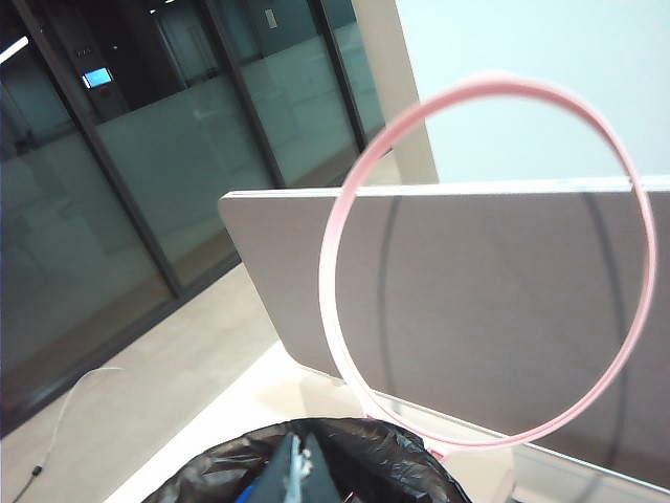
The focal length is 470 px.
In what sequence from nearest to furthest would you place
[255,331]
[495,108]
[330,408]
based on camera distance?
[330,408]
[495,108]
[255,331]

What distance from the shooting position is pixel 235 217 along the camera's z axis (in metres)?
0.682

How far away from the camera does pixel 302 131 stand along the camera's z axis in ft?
12.160

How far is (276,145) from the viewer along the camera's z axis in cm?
353.0

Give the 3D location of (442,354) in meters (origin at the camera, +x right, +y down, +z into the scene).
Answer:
(0.120, 0.124, 0.565)

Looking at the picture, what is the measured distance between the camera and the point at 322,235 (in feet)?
1.887

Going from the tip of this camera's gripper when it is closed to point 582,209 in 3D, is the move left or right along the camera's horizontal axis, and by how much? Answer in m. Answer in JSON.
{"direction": "right", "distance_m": 0.188}

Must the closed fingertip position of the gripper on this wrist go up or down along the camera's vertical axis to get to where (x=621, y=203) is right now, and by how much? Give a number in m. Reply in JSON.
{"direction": "up", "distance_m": 0.070}

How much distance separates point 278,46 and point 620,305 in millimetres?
3552

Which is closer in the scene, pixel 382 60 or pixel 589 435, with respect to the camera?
pixel 589 435

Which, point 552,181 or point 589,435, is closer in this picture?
point 552,181

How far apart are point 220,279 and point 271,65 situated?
1597 mm

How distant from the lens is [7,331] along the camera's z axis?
2368 millimetres

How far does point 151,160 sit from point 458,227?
9.076ft

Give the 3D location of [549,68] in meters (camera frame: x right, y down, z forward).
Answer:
(0.728, -0.635, 1.676)

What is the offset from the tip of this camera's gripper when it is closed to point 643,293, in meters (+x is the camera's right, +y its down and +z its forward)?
(0.239, -0.004, 0.268)

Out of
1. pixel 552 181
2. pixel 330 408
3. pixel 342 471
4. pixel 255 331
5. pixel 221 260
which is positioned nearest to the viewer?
pixel 342 471

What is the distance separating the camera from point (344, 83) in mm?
3945

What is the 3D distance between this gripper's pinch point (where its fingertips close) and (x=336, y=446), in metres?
0.241

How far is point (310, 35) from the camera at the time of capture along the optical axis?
3.721 m

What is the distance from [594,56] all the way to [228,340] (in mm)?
1995

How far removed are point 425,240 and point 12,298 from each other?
8.455 feet

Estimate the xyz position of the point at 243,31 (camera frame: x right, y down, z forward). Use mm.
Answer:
(-673, -1500, 3294)

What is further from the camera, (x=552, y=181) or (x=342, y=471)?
(x=552, y=181)

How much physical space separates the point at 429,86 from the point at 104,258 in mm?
2027

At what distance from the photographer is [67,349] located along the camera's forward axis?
2.579 meters

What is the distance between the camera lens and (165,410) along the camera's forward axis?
82.07 inches
